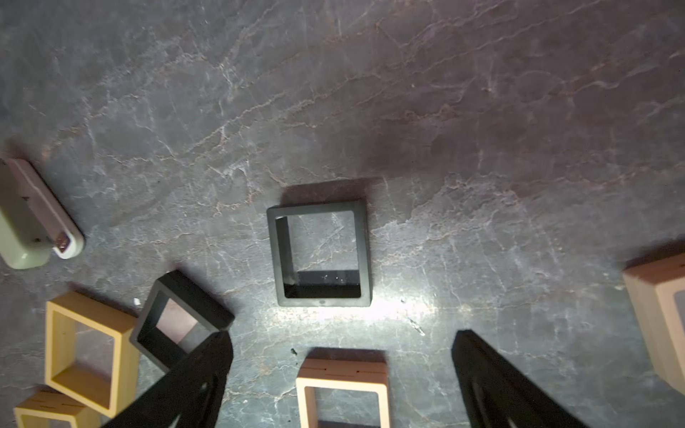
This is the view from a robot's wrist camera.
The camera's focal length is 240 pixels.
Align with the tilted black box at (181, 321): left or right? left
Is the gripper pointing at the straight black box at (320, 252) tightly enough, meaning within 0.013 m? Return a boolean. false
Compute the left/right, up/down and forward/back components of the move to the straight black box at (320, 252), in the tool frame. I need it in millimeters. 15 to the left, 25 down, 93 forward
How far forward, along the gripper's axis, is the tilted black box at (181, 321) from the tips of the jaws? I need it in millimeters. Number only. 94
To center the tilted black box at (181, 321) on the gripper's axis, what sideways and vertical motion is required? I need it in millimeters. 149 to the left, 102 down
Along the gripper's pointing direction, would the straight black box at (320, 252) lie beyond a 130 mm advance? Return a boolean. false
